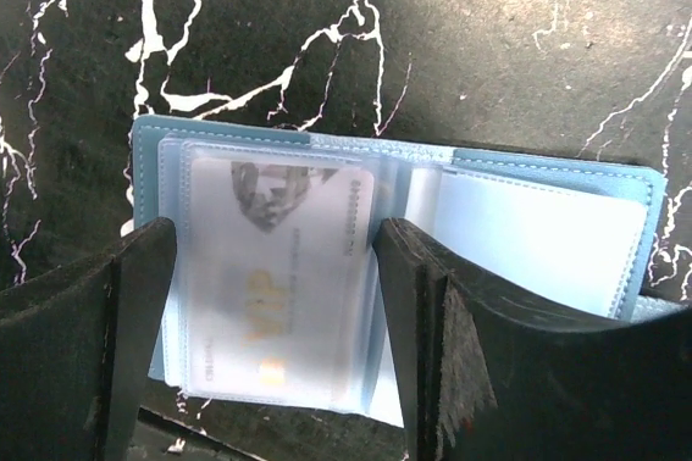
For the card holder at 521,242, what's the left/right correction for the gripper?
7.4 cm to the right
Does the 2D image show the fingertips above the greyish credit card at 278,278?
yes
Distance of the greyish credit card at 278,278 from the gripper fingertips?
1.9 cm
